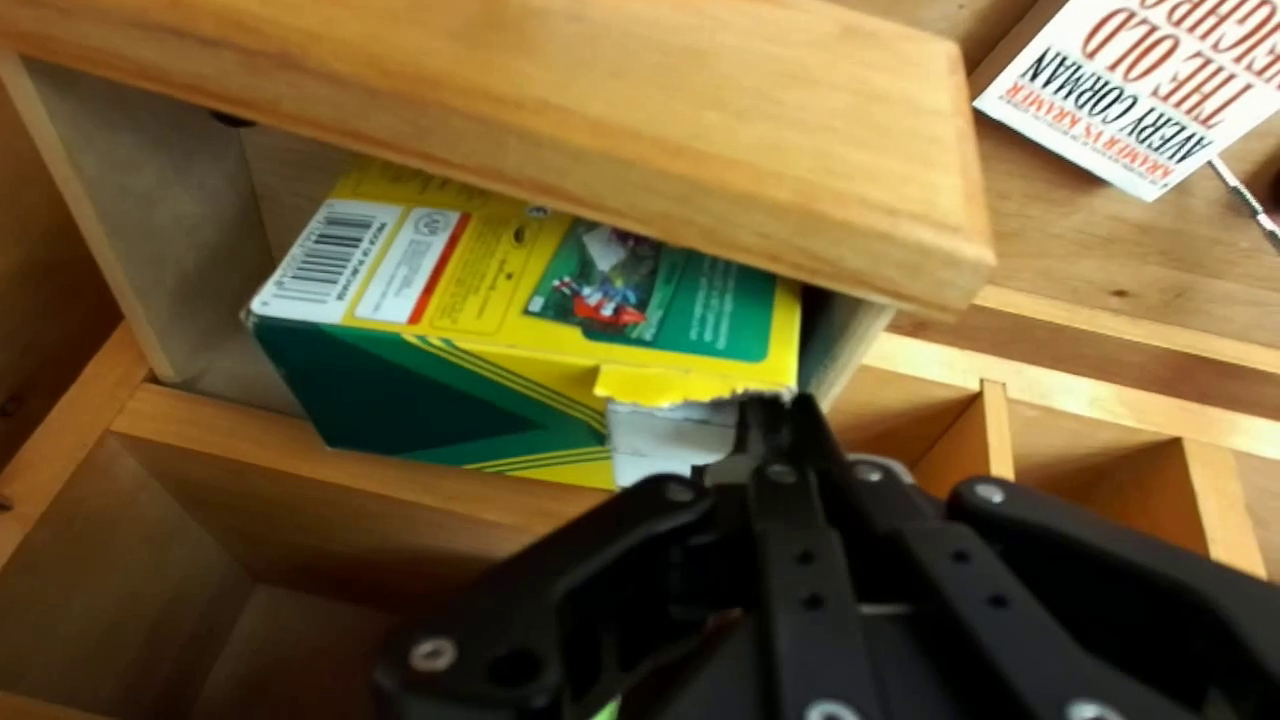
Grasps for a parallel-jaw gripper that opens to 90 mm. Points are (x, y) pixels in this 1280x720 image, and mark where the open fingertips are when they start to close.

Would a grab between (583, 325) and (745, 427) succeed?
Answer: No

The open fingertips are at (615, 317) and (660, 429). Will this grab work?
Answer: Yes

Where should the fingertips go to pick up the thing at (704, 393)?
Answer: [[664, 341], [670, 414]]

